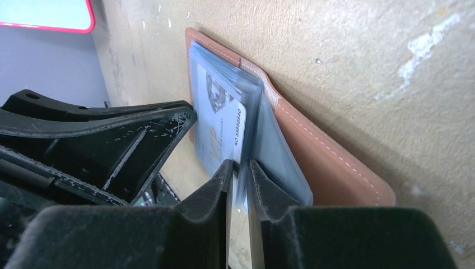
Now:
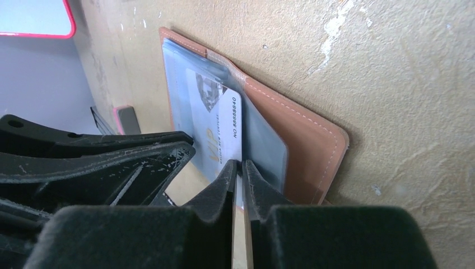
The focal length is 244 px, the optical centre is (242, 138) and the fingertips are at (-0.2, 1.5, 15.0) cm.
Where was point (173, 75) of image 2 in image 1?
[194, 79]
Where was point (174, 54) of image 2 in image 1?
[196, 57]
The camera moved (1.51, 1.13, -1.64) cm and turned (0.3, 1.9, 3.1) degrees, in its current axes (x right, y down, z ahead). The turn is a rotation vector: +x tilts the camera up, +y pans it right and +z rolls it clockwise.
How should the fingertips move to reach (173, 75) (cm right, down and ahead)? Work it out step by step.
In image 1: (194, 79)
Lens distortion: small
Without the rotation = (194, 79) rotated by (-0.3, -1.9, -3.1) degrees = (182, 83)
Parallax in x = 182 - 173 = 9 px, too small to triangulate
Depth by eye ≈ 17.5 cm
Right of the camera = (x - centre x) · depth / focal length = (173 - 242) · 17.5 / 244 = -4.9 cm
Down from the camera = (y - centre y) · depth / focal length = (75 - 138) · 17.5 / 244 = -4.5 cm
From the fingertips = (right, down, depth) - fingertips = (-4.9, -4.5, 17.5) - (-0.2, 1.5, 15.0) = (-4.7, -6.0, 2.5) cm
Between the fingers? no
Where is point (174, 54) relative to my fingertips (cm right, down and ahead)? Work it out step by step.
In image 1: (196, 57)
Lens distortion: small
Without the rotation = (196, 57) rotated by (-0.3, -1.9, -3.1) degrees = (183, 61)
Parallax in x = 183 - 174 = 9 px, too small to triangulate
Depth by eye ≈ 16.3 cm
Right of the camera = (x - centre x) · depth / focal length = (174 - 242) · 16.3 / 244 = -4.5 cm
Down from the camera = (y - centre y) · depth / focal length = (54 - 138) · 16.3 / 244 = -5.6 cm
From the fingertips = (right, down, depth) - fingertips = (-4.5, -5.6, 16.3) - (-0.2, 1.5, 15.0) = (-4.3, -7.1, 1.3) cm
Between the fingers? no
